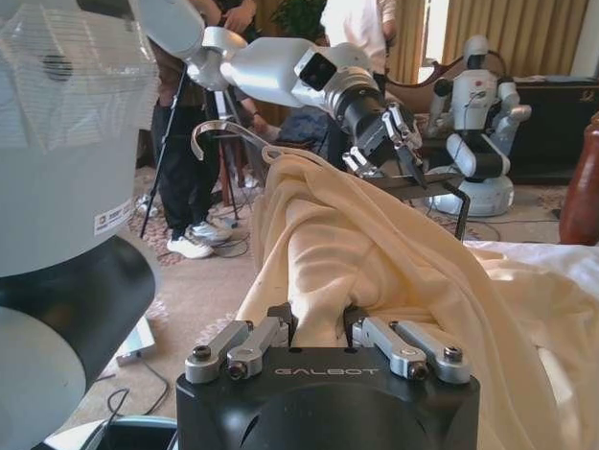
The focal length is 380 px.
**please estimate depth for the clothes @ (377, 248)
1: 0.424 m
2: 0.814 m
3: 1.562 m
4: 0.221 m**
4

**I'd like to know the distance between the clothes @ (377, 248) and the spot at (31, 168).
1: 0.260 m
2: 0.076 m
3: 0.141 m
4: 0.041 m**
1

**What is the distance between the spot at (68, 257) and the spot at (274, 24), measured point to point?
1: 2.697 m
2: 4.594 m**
2

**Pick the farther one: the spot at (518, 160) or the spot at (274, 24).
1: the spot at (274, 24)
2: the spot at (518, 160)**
1

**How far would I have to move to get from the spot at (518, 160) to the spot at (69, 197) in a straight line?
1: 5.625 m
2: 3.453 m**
2

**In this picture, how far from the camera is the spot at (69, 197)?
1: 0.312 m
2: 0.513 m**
1

